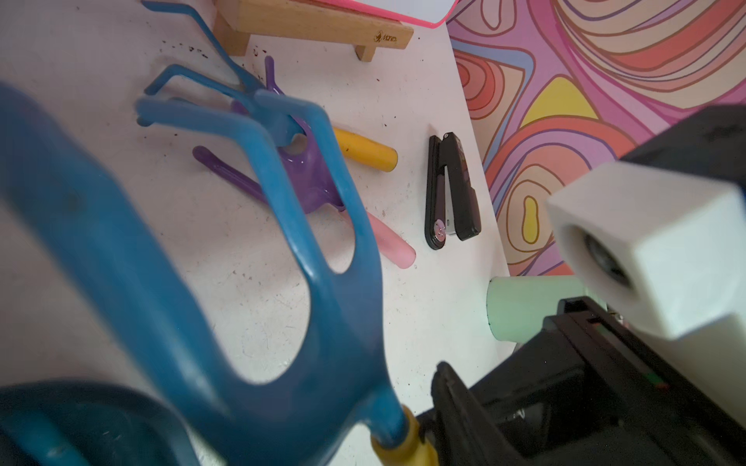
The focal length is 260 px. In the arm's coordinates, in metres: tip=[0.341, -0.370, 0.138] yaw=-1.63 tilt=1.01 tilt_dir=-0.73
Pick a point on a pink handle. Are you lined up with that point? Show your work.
Pink handle: pixel (394, 248)
Where the gripper would land, going straight down: (249, 341)
Offset right in the picture ≈ 0.129 m
Offset up in the picture ≈ 0.075 m
Picture right, in the arm's axes = (cos(yaw), sin(yaw)) = (cos(-1.63), sin(-1.63)) = (-0.059, -0.998)
Picture up, in the arm's axes = (-sin(yaw), cos(yaw)) = (0.998, -0.059)
Move = offset right · picture right + offset up · picture up = 0.129 · (-0.059, -0.998) + 0.075 · (0.998, -0.059) = (0.067, -0.133) m
Goal = tip + move = (0.341, -0.370) + (0.067, -0.133) = (0.408, -0.503) m
Distance to move = √(0.067² + (-0.133)²) = 0.149 m
Lined up (within 0.02 m)? 0.149 ≥ 0.02, so no
